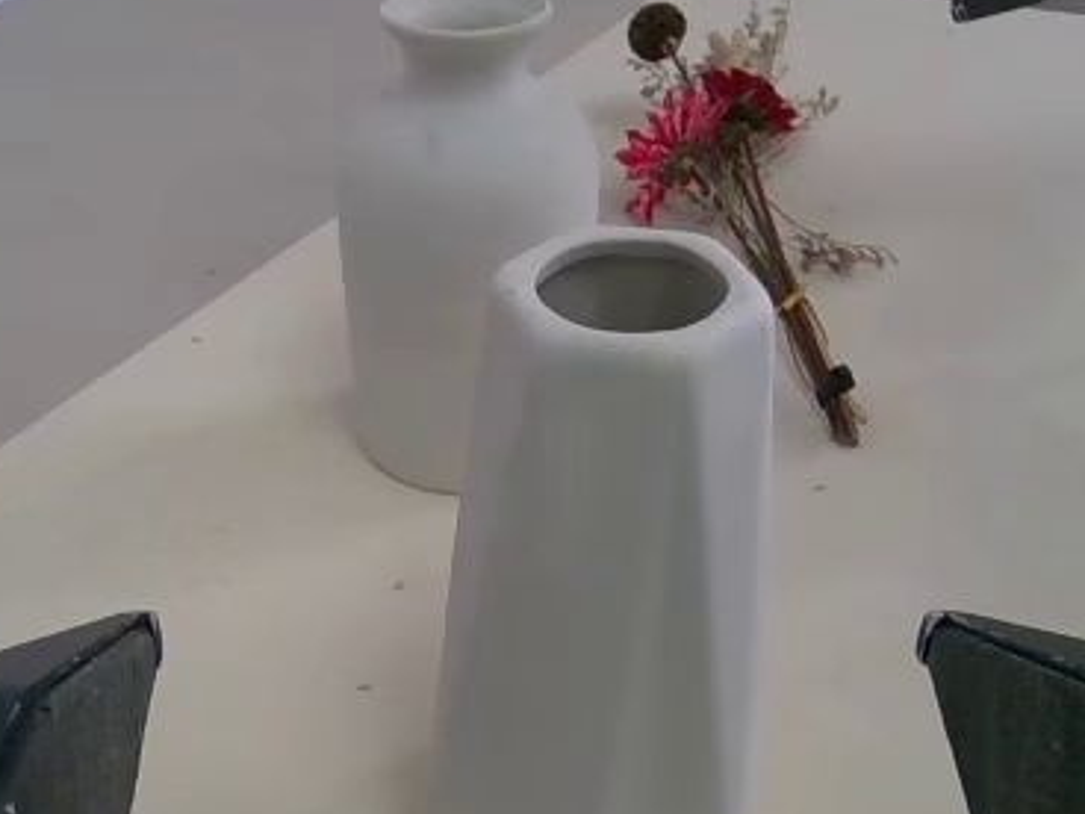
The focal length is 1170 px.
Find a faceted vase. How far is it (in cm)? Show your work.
Pixel: (608, 597)
Edges: (451, 576), (761, 611)
Apparent span = √((761 - 451)² + (611 - 576)²) = 312 px
True span ≈ 5.5 cm
Distance = focal length × true span / apparent span = 1170 × 5.5 / 312 = 20.6 cm
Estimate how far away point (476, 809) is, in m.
0.231
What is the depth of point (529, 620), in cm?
19.9
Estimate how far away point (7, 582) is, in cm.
34.2
